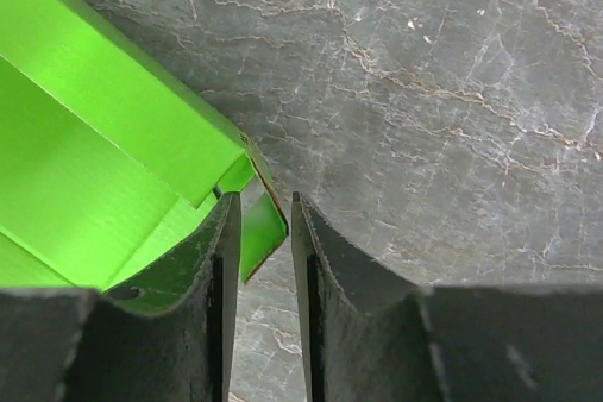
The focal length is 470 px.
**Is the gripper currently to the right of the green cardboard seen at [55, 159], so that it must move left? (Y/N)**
Y

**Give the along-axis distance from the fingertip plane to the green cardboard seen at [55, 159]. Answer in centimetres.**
4.3 cm

